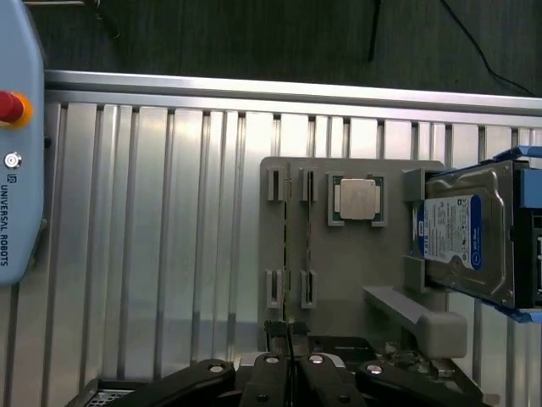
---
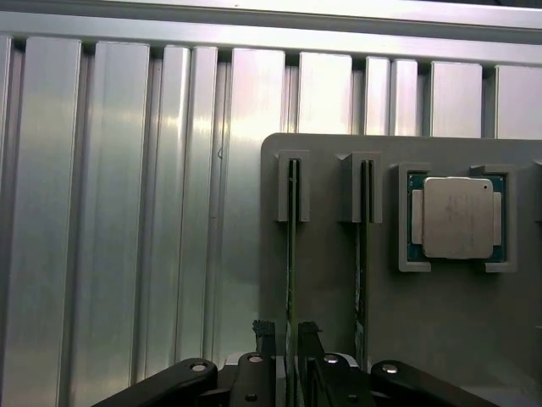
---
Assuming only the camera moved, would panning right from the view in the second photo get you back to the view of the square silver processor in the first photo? Yes.
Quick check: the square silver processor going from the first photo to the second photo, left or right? Right.
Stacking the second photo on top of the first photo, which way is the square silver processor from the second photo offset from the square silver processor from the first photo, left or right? Right.
